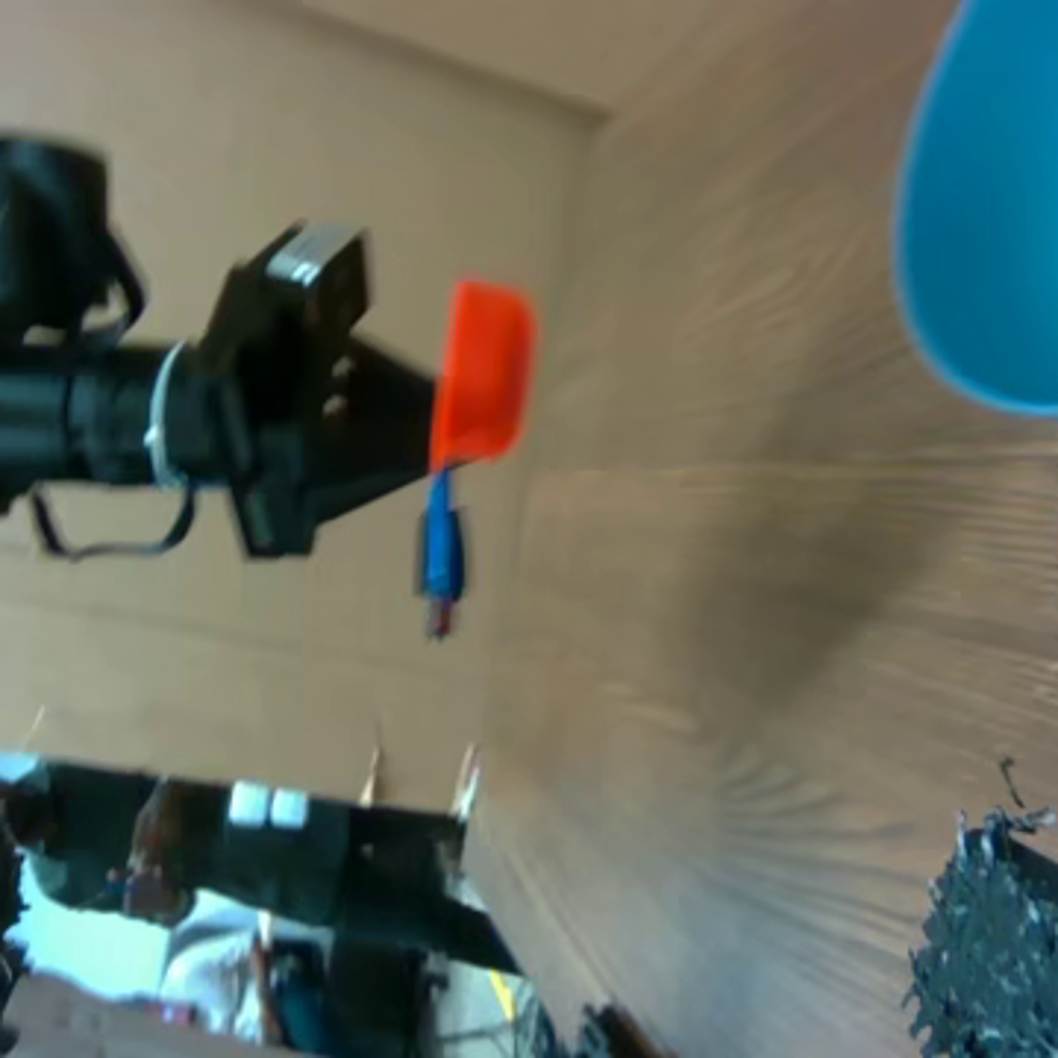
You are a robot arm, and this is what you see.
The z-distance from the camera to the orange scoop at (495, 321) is 32 centimetres.
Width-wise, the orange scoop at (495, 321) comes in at 3 centimetres.
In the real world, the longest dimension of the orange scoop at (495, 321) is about 6 centimetres.
